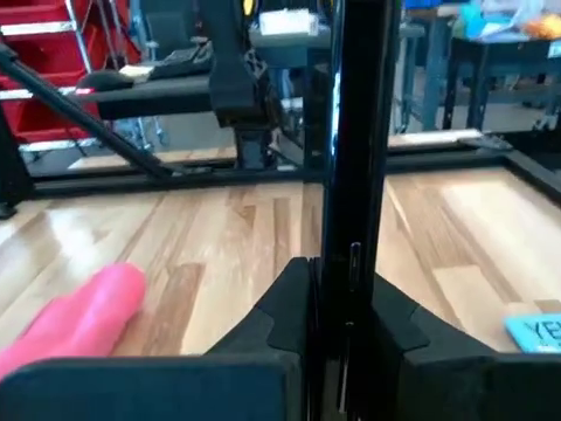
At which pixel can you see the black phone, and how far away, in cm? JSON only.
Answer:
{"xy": [354, 139], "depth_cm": 6.9}

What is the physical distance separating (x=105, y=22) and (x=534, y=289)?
3.011 m

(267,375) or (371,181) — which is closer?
(267,375)

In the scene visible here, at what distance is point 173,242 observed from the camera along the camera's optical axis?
17.49 inches

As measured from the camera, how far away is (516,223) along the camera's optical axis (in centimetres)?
42.0

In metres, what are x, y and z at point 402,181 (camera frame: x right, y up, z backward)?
(0.176, 0.041, -0.544)

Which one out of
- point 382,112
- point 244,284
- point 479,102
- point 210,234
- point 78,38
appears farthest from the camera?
point 78,38

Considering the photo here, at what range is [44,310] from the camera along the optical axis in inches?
12.31

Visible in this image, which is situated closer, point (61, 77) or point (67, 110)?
point (67, 110)

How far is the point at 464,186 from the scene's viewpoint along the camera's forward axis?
513 millimetres

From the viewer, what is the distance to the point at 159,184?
57.2cm

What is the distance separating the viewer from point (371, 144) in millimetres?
69

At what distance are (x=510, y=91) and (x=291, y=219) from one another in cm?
284.0

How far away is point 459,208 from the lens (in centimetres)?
46.2

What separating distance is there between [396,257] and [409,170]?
0.229 meters

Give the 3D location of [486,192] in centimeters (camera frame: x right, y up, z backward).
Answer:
(27.3, 2.4, -49.4)

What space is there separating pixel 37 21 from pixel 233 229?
2.549 m

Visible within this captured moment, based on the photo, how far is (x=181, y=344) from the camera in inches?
12.03
